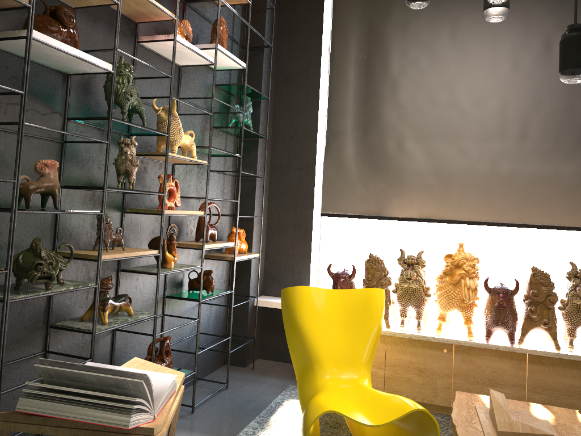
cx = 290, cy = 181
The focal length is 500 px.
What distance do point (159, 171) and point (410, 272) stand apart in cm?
183

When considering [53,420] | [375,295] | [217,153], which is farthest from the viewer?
[217,153]

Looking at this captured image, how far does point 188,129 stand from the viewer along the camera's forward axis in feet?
11.7

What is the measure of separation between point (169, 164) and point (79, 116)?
2.86ft

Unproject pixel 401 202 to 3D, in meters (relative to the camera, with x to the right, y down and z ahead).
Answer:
(0.92, 0.17, 4.17)

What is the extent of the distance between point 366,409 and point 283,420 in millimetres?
871

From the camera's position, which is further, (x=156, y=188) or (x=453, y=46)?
(x=453, y=46)

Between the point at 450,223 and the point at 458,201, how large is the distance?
0.19 metres

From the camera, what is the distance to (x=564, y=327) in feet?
11.4

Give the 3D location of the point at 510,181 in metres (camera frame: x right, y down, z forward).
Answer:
(1.72, 0.00, 3.93)

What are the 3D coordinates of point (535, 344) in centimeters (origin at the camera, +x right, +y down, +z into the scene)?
(164, 109, 335)

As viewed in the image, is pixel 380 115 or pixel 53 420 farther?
pixel 380 115

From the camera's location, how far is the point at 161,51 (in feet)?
10.3

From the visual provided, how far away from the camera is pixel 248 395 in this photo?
3587 mm

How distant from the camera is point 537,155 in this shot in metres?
3.89

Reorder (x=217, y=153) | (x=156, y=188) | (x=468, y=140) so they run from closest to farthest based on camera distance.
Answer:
(x=156, y=188) → (x=217, y=153) → (x=468, y=140)

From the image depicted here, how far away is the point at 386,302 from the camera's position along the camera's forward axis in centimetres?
358

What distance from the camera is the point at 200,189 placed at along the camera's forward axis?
3766mm

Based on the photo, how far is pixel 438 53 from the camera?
4.18 metres

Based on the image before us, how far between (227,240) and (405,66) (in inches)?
81.9

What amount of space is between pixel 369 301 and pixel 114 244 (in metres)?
1.51

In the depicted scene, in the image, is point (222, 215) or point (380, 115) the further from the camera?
point (380, 115)

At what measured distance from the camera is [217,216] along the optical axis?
4042mm
